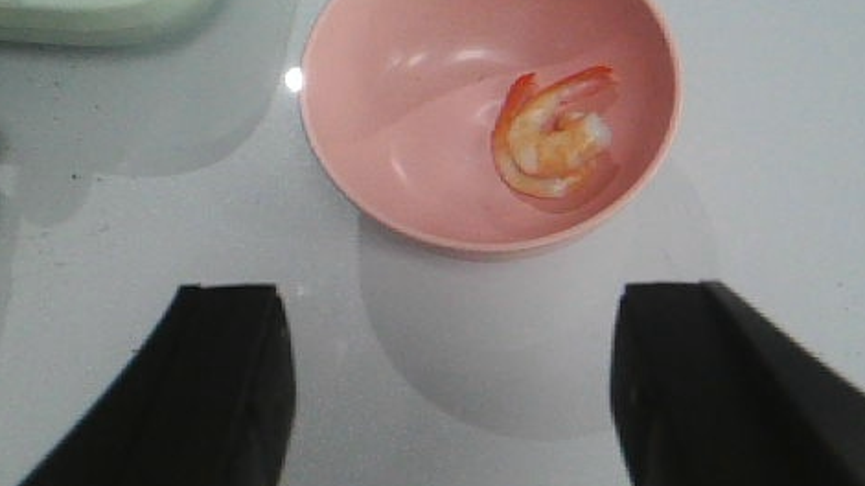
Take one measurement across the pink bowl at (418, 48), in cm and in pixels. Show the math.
Actual span: about 13.2 cm
Edge pixels: (302, 105), (677, 76)
Span in pixels = sqrt((677 - 302)^2 + (105 - 76)^2) = 376 px
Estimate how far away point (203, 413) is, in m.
0.092
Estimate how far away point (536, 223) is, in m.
0.340
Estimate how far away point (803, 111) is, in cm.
37.3
